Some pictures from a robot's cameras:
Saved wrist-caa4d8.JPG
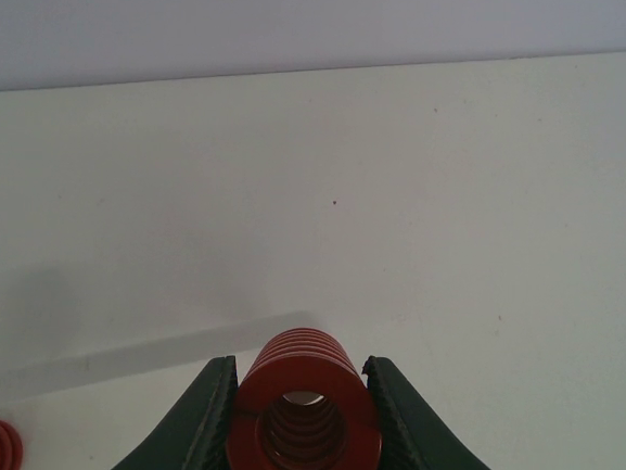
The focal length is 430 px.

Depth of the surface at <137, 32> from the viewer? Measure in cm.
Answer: 21.9
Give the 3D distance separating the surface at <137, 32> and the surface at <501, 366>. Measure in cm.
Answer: 24.4
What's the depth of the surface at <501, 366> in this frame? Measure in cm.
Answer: 19.2
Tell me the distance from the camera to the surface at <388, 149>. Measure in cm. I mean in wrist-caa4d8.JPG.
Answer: 23.4
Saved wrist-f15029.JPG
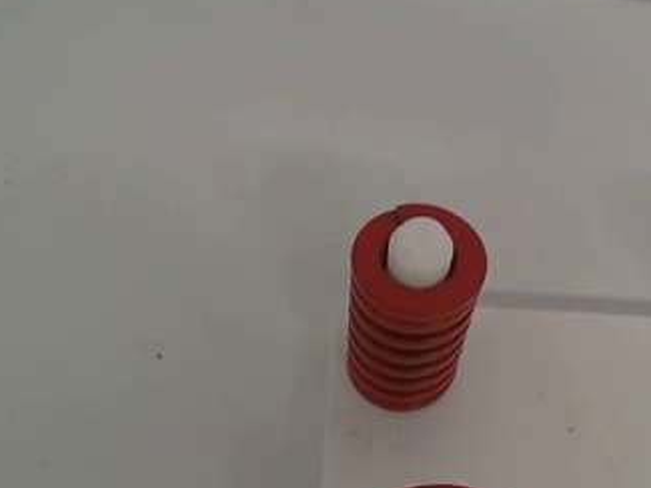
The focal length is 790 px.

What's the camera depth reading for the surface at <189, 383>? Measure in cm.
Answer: 22.4
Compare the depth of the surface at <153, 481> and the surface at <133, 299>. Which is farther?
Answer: surface at <133, 299>
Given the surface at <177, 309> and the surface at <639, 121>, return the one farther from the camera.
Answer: surface at <639, 121>
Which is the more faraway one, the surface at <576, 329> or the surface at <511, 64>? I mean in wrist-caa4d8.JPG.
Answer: surface at <511, 64>
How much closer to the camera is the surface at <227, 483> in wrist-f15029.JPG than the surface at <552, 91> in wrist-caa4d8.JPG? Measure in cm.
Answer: 5.1
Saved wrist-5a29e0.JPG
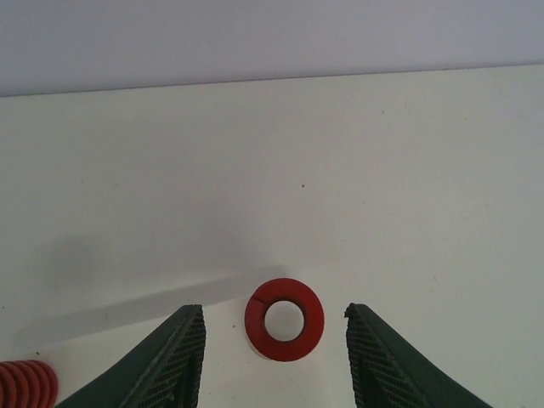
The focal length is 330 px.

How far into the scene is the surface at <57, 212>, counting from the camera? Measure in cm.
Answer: 19.8
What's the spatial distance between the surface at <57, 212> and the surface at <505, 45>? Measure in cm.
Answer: 33.1
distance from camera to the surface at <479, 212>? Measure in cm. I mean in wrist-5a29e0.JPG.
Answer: 21.2
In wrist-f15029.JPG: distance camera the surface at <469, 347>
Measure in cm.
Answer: 21.6
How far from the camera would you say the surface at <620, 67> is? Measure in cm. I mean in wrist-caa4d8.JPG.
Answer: 27.0
